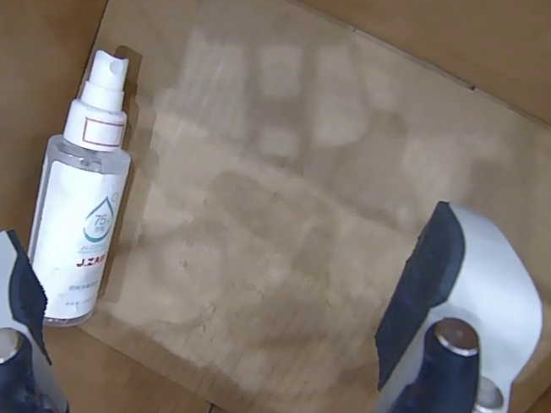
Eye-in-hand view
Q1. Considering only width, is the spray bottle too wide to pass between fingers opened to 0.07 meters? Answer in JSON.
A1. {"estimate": false}

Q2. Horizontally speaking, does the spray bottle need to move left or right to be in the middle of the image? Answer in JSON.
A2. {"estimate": "right"}

